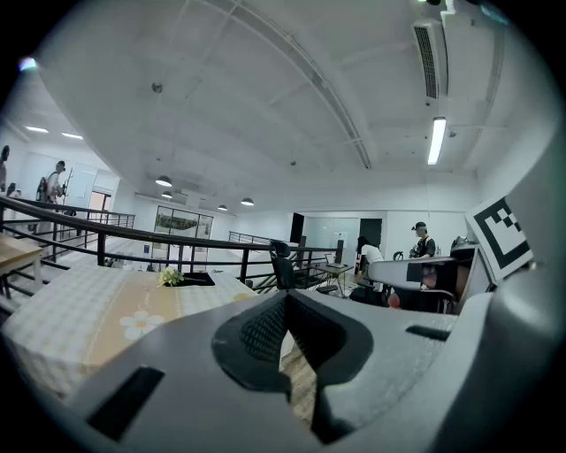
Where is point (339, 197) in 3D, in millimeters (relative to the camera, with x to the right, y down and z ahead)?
(1700, -854, 3972)

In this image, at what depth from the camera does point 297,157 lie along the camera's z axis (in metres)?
3.926

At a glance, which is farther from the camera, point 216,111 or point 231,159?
point 231,159

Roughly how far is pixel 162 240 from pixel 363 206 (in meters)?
4.194

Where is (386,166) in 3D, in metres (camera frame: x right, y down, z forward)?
(2.918, -1.667, 3.105)

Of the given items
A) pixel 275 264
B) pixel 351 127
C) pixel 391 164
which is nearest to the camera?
pixel 275 264

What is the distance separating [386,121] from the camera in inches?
73.47

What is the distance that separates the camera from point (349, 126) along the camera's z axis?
2.217 metres

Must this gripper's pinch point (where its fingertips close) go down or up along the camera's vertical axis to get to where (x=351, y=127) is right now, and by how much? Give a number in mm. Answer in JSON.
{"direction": "up", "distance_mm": 1962}

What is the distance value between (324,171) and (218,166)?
3875 mm

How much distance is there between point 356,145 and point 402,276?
3.598 meters

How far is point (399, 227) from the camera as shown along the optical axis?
2.852m

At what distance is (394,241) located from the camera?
9.445 ft

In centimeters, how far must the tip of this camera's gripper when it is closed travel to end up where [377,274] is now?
12.0

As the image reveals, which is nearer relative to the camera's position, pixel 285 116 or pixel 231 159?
pixel 285 116

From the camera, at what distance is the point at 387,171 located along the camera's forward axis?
3083mm

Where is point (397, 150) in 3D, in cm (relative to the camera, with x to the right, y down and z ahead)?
(286.4, -188.8, 254.2)

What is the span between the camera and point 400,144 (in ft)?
7.582

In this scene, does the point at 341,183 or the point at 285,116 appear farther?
the point at 341,183

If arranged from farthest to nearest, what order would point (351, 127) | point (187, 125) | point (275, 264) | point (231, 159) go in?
1. point (231, 159)
2. point (187, 125)
3. point (351, 127)
4. point (275, 264)

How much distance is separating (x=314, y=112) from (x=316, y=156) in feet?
4.969

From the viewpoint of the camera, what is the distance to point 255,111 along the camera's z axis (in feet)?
7.572

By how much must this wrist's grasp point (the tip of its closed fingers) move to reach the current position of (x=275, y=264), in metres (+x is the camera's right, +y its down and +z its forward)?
(-0.106, 0.364, 1.280)

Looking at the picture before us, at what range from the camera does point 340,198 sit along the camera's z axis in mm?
3925

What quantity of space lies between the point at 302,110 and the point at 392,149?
2410 millimetres

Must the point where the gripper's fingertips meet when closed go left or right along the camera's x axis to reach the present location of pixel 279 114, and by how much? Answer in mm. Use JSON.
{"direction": "left", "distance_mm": 130}

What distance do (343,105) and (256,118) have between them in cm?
186.6
